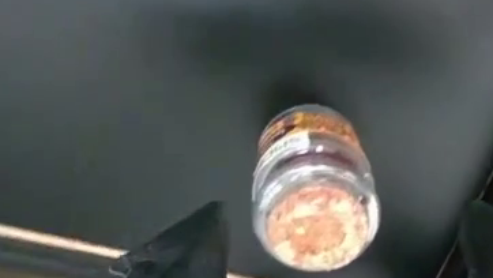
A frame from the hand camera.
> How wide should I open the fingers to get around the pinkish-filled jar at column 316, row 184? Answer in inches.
1.6 inches
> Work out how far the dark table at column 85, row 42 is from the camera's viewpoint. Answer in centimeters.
17.3 centimeters
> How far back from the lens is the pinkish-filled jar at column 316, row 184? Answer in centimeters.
13.3 centimeters
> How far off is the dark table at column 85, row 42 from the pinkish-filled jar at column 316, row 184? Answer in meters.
0.112 meters
